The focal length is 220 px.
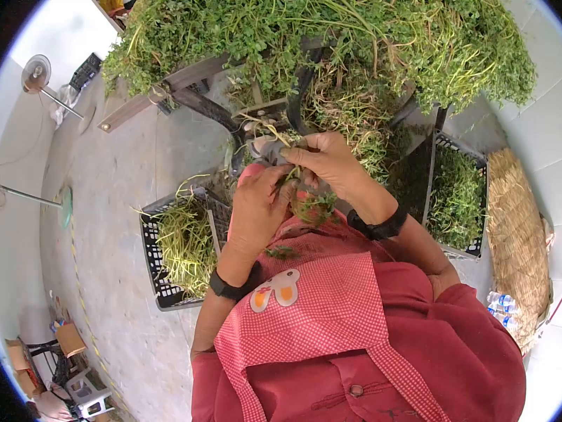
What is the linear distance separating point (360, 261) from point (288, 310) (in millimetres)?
106

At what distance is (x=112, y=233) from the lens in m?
1.156

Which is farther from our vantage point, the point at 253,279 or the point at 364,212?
the point at 253,279

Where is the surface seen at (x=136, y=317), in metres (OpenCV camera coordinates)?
(-0.930, 0.660, 1.021)

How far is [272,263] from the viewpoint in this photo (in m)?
0.342

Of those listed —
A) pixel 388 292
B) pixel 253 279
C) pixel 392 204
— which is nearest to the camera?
pixel 388 292

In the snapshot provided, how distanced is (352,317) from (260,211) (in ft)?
0.525

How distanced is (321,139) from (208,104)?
41.6 cm

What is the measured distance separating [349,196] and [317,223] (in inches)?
5.05

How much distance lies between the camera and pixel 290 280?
251mm

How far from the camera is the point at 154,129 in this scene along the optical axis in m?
1.284

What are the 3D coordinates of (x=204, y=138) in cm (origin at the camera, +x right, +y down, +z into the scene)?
(-45.8, -43.1, 117.8)

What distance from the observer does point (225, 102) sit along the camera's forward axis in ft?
3.923

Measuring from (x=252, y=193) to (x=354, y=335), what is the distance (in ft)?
0.642

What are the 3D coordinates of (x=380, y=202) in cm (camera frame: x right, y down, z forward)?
(13.0, -1.2, 26.3)

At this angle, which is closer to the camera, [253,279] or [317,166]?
[317,166]

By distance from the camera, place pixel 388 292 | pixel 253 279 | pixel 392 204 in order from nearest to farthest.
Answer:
pixel 388 292, pixel 392 204, pixel 253 279

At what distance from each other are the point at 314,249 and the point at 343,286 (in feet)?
0.370

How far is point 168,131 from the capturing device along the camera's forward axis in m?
1.247

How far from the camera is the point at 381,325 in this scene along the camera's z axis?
0.174 meters

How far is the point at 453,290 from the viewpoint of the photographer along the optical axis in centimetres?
20.7

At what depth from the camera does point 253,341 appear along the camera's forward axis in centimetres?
18.7

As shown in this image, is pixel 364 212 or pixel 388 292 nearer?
pixel 388 292
